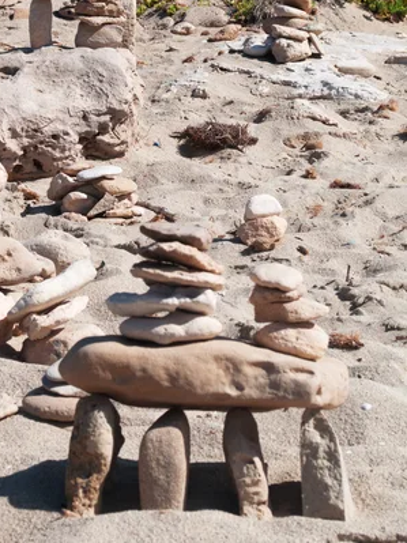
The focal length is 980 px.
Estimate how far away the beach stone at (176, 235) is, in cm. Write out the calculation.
Edge pixels: (141, 225), (212, 240)
True size ≈ 25.3 cm
Apparent size = sqrt((212 - 141)^2 + (240 - 225)^2) = 73 px
Distance = focal length * true size / apparent size = 980 * 25.3 / 73 = 339.6 cm
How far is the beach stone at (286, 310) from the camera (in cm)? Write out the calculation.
Edge pixels: (254, 316), (328, 308)
True size ≈ 26.3 cm
Apparent size = sqrt((328 - 254)^2 + (316 - 308)^2) = 74 px
Distance = focal length * true size / apparent size = 980 * 26.3 / 74 = 348.3 cm
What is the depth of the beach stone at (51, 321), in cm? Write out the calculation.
Edge pixels: (23, 331), (88, 299)
True size ≈ 33.8 cm
Apparent size = sqrt((88 - 23)^2 + (331 - 299)^2) = 72 px
Distance = focal length * true size / apparent size = 980 * 33.8 / 72 = 460.1 cm
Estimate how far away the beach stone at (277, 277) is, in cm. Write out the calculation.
Edge pixels: (250, 271), (303, 282)
True size ≈ 19.3 cm
Apparent size = sqrt((303 - 250)^2 + (282 - 271)^2) = 54 px
Distance = focal length * true size / apparent size = 980 * 19.3 / 54 = 350.3 cm
